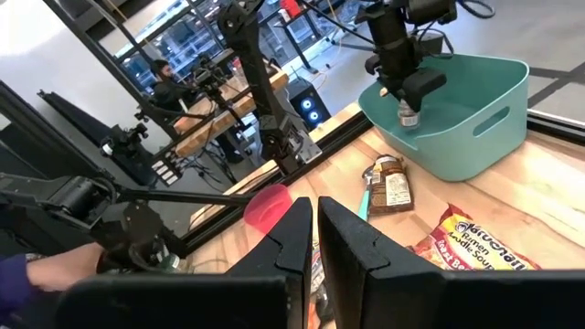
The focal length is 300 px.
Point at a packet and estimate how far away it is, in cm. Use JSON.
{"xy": [460, 247], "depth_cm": 34.8}
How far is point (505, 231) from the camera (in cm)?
37.8
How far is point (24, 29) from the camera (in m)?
3.099
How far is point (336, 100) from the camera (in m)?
3.123
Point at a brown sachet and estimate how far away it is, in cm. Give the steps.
Position in the image: (390, 193)
Edge pixels: (371, 185), (409, 185)
Size in the image = 409 - 371 = 38 px
Actual size ≈ 6.6 cm
Depth = focal length * actual size / size in the image = 300 * 6.6 / 38 = 52.1 cm
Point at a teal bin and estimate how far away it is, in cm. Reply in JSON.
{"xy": [470, 132], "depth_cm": 41.9}
